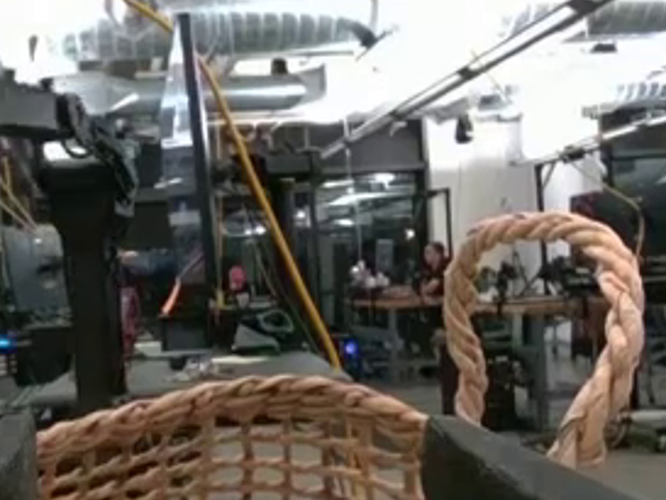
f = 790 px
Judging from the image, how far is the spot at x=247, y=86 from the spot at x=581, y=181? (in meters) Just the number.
2.375
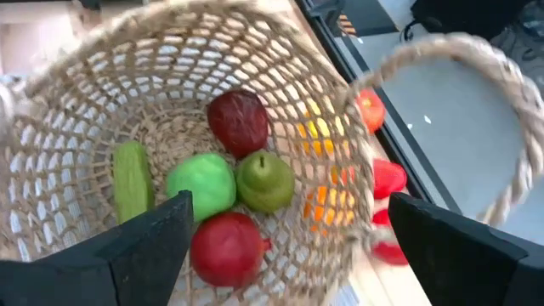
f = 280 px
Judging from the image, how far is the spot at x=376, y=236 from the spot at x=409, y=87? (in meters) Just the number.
1.927
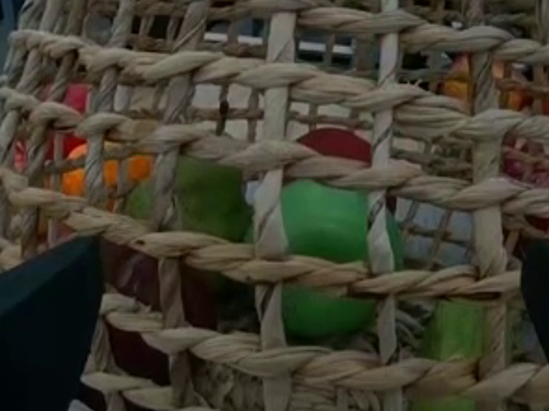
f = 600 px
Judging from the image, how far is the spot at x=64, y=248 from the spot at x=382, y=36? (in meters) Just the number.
0.071
